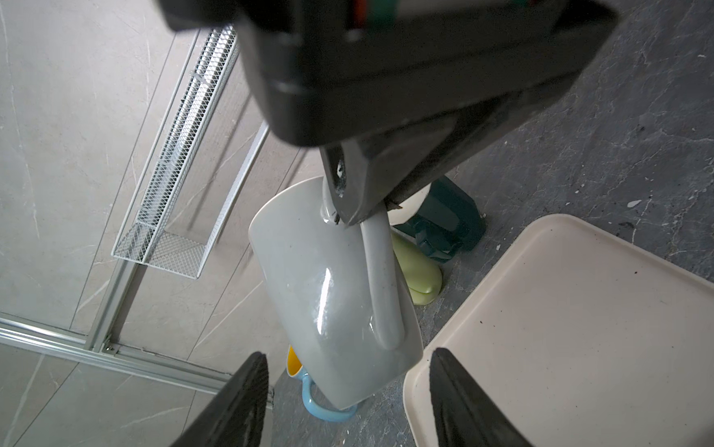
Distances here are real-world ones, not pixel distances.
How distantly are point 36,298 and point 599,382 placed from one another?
3.086ft

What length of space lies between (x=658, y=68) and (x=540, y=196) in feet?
0.469

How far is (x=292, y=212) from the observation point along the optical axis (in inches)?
5.74

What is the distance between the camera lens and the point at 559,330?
0.810ft

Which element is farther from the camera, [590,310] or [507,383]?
[507,383]

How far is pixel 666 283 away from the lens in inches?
8.03

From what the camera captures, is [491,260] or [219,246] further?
[219,246]

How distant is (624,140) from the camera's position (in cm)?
26.5

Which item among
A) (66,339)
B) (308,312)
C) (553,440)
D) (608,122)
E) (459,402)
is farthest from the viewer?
(66,339)

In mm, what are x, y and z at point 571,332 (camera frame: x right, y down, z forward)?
(180, 85, 240)

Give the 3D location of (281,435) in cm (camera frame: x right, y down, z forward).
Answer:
(-16.3, 42.1, 59.1)

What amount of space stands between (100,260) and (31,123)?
0.263 m

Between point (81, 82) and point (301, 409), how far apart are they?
689mm

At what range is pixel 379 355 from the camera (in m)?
0.126

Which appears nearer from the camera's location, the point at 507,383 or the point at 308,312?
the point at 308,312

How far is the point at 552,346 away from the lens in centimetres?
24.6

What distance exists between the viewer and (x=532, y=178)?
329mm

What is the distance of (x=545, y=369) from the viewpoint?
0.800 ft

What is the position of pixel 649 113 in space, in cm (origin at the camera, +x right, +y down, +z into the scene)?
(26.7, -9.4, 25.6)

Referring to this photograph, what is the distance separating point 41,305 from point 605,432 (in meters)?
0.938

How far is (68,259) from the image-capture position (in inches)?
21.69

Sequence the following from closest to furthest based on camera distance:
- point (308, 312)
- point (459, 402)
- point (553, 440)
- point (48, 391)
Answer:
point (459, 402) < point (308, 312) < point (553, 440) < point (48, 391)

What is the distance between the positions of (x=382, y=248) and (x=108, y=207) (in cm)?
66.0
